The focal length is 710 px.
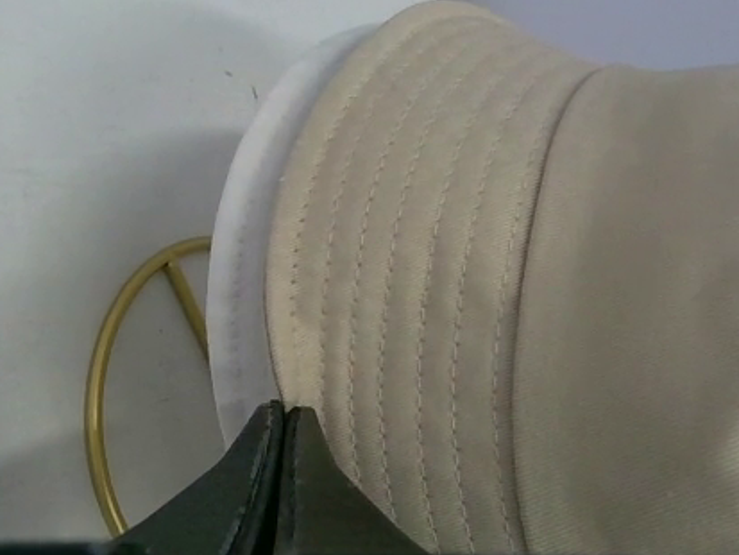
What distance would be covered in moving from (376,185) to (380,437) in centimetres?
5.3

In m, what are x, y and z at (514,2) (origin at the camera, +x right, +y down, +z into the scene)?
(0.114, -0.218, 0.589)

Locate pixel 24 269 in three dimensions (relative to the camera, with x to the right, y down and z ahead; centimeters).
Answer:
(-9.9, -0.3, 19.6)

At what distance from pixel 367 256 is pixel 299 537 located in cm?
8.1

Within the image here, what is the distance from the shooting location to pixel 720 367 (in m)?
0.127

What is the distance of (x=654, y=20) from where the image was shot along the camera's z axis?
0.544 metres

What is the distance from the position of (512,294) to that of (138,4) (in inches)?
7.69

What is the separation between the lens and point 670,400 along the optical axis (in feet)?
0.423

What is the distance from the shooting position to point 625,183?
0.469 ft

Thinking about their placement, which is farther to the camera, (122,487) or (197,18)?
(197,18)

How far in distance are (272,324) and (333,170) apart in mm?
36

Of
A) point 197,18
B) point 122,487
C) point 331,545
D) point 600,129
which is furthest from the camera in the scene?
point 197,18

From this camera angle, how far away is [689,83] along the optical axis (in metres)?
0.151

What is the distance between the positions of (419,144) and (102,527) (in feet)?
0.469

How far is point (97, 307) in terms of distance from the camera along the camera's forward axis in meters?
0.215

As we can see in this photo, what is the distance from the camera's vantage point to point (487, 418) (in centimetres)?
14.0

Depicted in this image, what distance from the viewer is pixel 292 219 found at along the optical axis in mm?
149

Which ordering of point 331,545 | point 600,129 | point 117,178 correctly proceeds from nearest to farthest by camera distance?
point 331,545 → point 600,129 → point 117,178

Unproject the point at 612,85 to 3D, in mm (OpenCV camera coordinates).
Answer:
(51, -40, 155)

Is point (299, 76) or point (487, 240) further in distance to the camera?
point (299, 76)

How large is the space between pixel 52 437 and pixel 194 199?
0.108 m

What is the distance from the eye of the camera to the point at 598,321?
0.446ft

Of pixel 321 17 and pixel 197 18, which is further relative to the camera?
pixel 321 17
